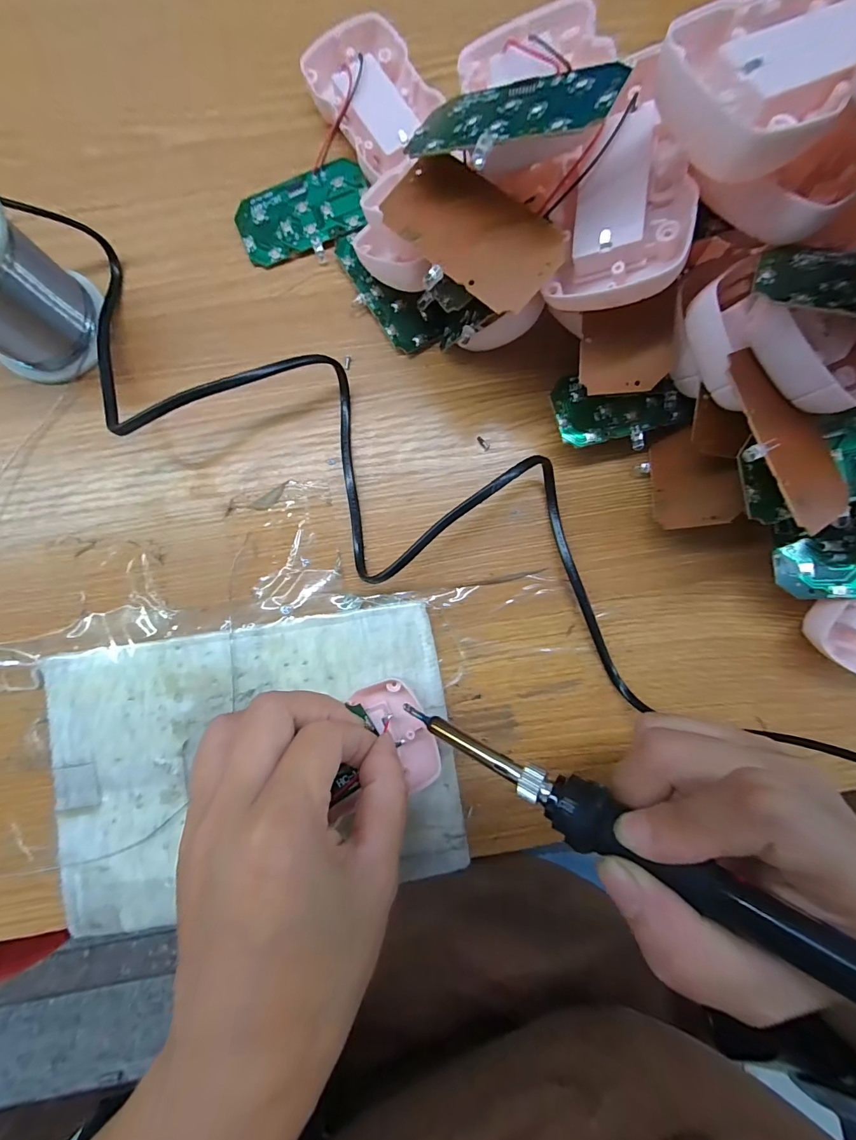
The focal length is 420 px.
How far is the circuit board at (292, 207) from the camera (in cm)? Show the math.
Edge pixels: (240, 238), (367, 183)
Real span ≈ 7.6 cm
Apparent span = √((367 - 240)² + (238 - 183)²) = 138 px
Distance = focal length · real span / apparent span = 420 · 7.6 / 138 = 23.1 cm
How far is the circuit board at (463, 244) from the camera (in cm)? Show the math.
Edge pixels: (403, 175), (549, 283)
Real span ≈ 7.2 cm
Apparent span = √((549 - 403)² + (283 - 175)²) = 182 px
Distance = focal length · real span / apparent span = 420 · 7.2 / 182 = 16.6 cm
